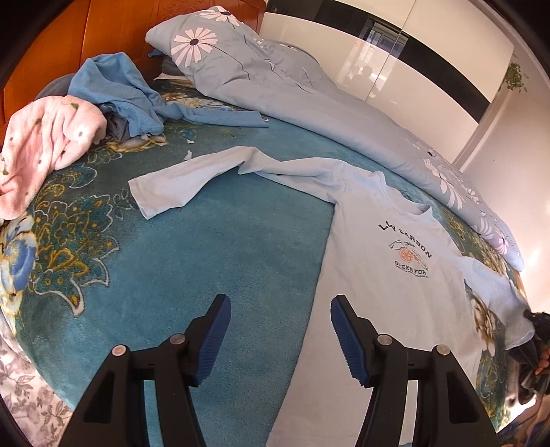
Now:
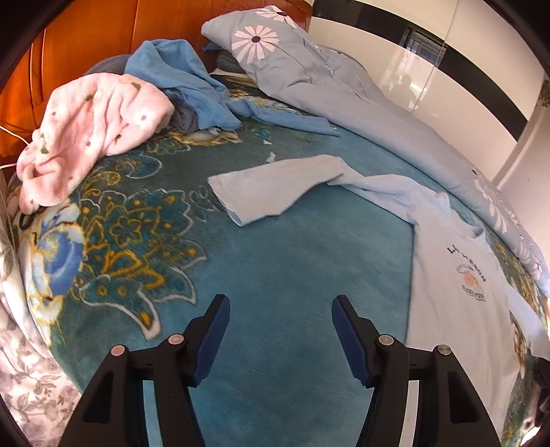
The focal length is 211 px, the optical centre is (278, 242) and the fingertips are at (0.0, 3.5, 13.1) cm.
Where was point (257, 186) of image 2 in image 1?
[167, 183]
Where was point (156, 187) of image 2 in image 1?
[90, 194]
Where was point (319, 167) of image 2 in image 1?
[227, 158]
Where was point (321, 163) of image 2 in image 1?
[230, 155]
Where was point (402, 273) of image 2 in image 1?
[312, 252]
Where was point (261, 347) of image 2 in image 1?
[154, 320]
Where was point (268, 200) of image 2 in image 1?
[174, 195]
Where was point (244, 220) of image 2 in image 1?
[150, 214]
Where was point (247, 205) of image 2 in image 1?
[155, 200]
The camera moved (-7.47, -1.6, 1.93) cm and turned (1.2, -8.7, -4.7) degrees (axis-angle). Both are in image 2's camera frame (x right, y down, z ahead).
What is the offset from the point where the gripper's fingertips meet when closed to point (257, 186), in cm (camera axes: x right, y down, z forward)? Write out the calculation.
In image 1: (167, 183)
Lens distortion: too large to triangulate
Depth ≈ 24.2 cm
Right of the camera = (x − centre x) × depth / focal length = (257 − 278) × 24.2 / 211 = -2.4 cm
Down from the camera = (y − centre y) × depth / focal length = (186 − 242) × 24.2 / 211 = -6.4 cm
Offset = (right, down, depth) − fingertips = (-2.4, -6.4, 24.2) − (0.0, 3.5, 13.1) = (-2.4, -9.9, 11.1) cm
Between the fingers? no
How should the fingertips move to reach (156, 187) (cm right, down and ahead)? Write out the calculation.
In image 1: (90, 194)
Lens distortion: too large to triangulate
Depth ≈ 21.6 cm
Right of the camera ≈ -14.6 cm
Down from the camera ≈ -6.6 cm
Offset = (right, down, depth) − fingertips = (-14.6, -6.6, 21.6) − (0.0, 3.5, 13.1) = (-14.6, -10.1, 8.5) cm
Between the fingers? no
